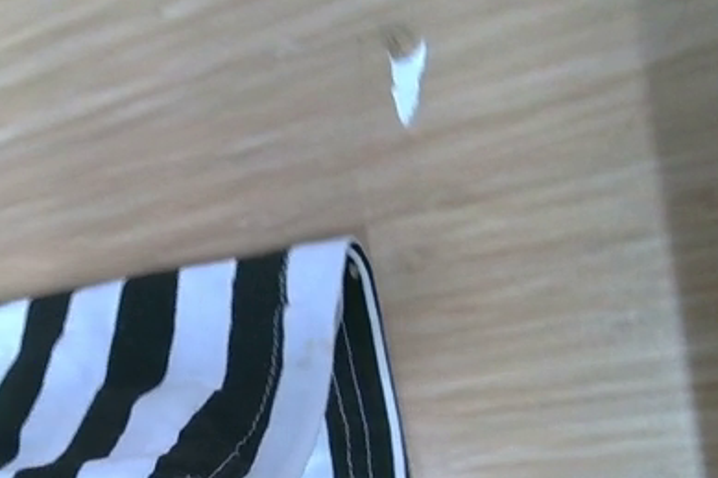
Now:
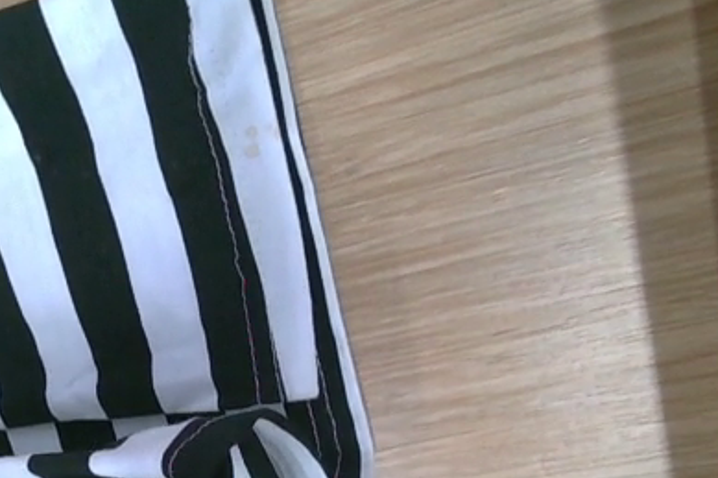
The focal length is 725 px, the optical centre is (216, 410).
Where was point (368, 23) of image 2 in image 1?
[460, 345]
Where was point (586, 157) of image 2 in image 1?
out of view
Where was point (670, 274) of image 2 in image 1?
out of view
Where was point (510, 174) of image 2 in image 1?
out of view
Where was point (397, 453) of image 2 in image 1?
out of view
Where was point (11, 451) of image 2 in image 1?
out of view
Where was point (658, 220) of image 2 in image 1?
out of view
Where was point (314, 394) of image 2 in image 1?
out of view
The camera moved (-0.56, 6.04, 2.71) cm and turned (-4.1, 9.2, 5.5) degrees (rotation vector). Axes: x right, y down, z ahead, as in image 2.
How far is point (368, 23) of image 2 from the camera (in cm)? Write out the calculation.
Same point in image 1: (460, 345)
Lens distortion: small
Corrected for the turn = (460, 345) rotated by (4.1, -9.2, -5.5) degrees = (328, 279)
Parallax in y = 279 - 23 = 256 px
Pixels from centre = 279 - 410 = -131 px
Depth = (focal length · move down - pixels from centre · move ahead) / parallax = (725 · 6.04 - (-131) · 2.71) / 256 = (4379 - (-355.01)) / 256 = 4734.01 / 256 = 18.5 cm
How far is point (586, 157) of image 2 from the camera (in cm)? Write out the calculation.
Same point in image 1: out of view, so can't triangulate
Depth ≈ 18.1 cm
